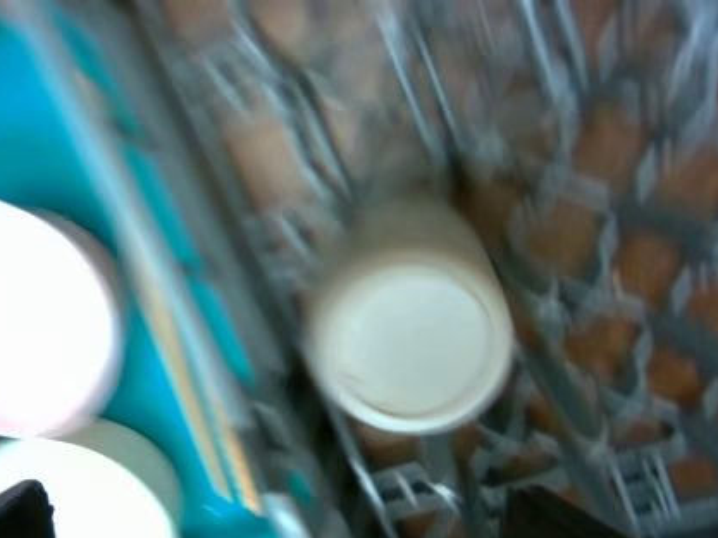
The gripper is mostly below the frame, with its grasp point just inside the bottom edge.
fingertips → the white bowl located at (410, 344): 8 centimeters.
